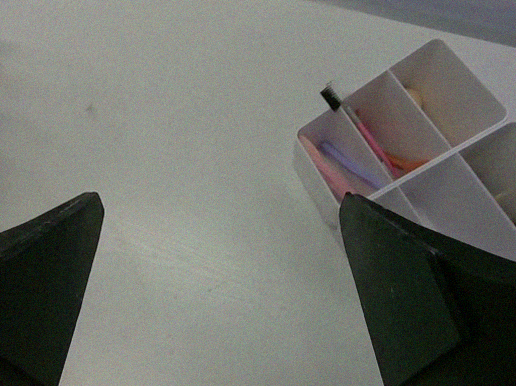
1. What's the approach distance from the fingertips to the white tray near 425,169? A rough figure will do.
Approximately 123 mm
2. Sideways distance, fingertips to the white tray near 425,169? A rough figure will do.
173 mm to the right
